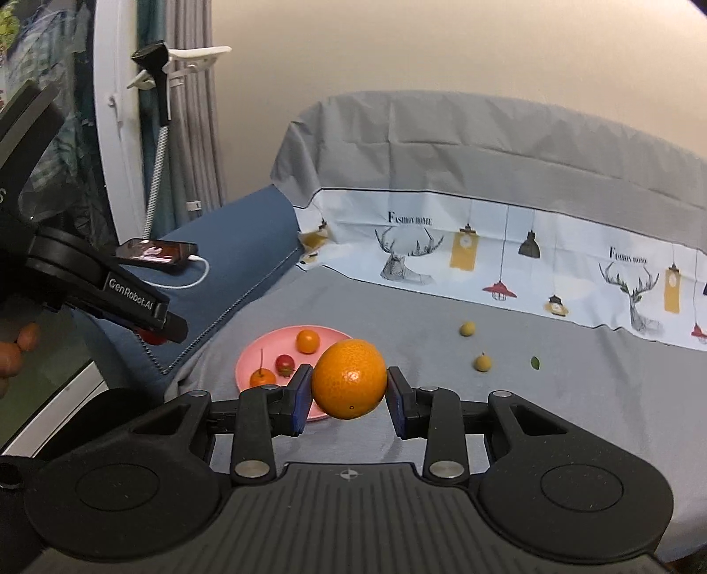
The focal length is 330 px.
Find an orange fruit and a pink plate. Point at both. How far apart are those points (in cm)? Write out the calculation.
Orange fruit: at (349, 377), depth ≈ 12.3 cm
Pink plate: at (276, 343), depth ≈ 54.1 cm
Gap across the image ≈ 13.4 cm
Depth gap = 54.1 - 12.3 = 41.8 cm
Straight-line distance = sqrt(gap across the image^2 + depth gap^2) = sqrt(13.4^2 + 41.8^2) = 43.9 cm
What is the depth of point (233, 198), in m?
1.243
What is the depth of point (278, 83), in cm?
94.4
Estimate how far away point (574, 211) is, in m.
0.682
